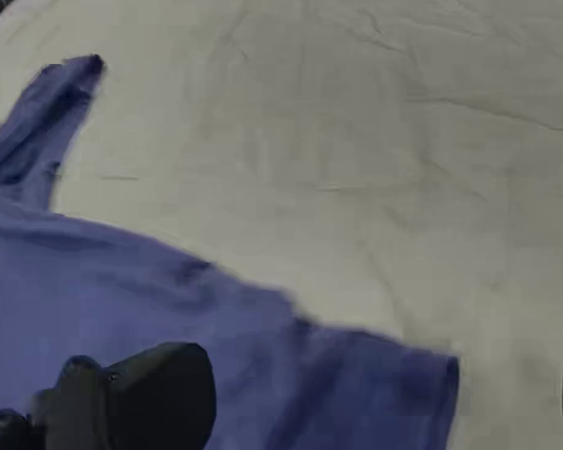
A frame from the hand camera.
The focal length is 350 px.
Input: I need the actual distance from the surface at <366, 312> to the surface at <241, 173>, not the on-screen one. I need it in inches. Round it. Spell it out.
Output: five inches
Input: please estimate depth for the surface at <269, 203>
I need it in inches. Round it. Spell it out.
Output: eight inches
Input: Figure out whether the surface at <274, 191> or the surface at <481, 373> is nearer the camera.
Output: the surface at <481, 373>
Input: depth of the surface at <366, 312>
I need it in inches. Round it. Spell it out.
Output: seven inches
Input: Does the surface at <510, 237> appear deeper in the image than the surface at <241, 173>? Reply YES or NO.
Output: NO
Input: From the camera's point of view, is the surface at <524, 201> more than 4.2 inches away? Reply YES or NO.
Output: YES
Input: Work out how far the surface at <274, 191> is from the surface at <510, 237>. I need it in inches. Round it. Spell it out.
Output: six inches
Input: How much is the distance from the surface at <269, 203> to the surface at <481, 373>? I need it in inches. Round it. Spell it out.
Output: six inches
